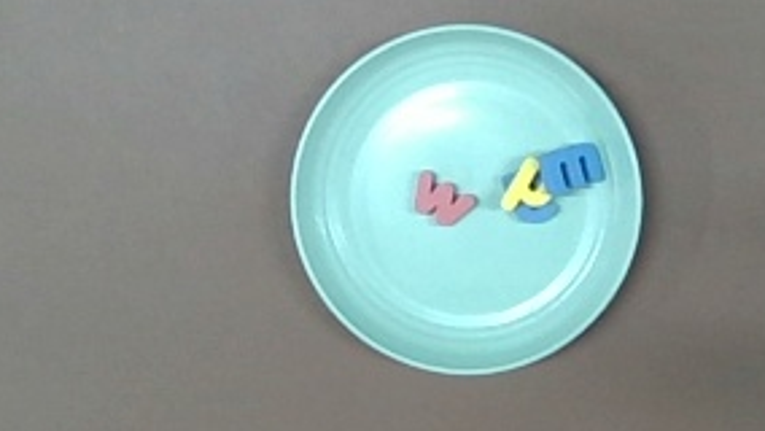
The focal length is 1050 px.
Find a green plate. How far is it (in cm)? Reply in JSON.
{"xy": [335, 286], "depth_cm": 61.2}
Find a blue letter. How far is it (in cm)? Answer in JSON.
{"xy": [580, 171], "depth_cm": 59.2}
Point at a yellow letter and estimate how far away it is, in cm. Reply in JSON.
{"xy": [523, 187], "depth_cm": 59.5}
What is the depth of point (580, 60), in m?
0.605
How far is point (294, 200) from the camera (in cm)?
60.1
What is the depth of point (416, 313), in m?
0.618
